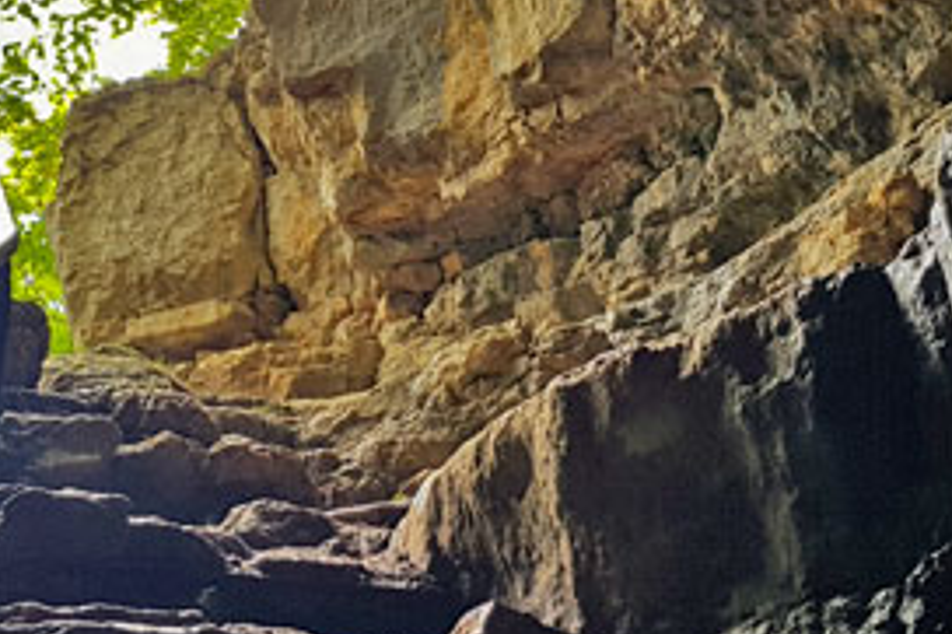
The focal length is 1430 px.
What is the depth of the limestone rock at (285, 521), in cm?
446.1
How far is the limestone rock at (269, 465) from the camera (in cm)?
503.5
